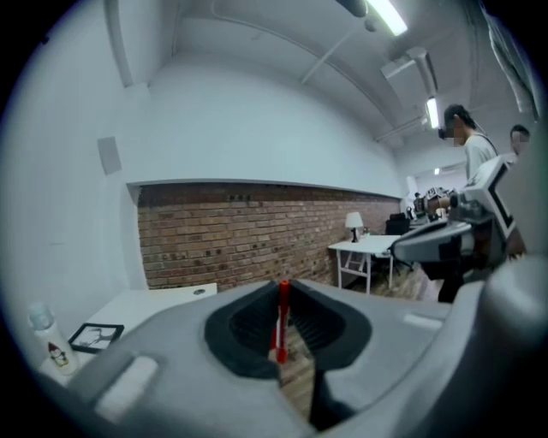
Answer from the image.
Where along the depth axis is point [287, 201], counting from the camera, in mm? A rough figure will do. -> 1157mm
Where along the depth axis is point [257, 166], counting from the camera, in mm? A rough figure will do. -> 904mm
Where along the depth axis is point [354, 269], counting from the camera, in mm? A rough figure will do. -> 1158mm
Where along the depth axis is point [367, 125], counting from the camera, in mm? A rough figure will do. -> 2086mm
